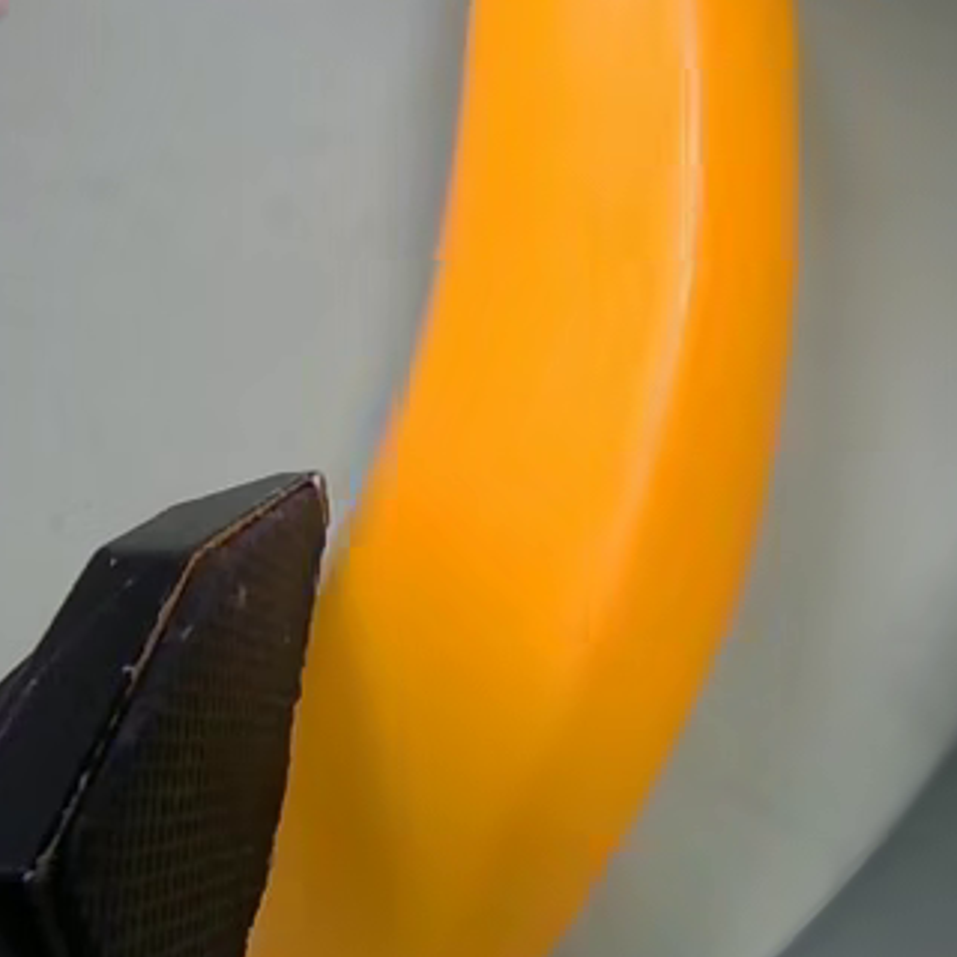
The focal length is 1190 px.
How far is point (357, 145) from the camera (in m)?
0.129
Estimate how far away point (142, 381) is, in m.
0.130
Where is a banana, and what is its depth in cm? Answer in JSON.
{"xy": [533, 584], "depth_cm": 9.1}
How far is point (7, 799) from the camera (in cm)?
5.9
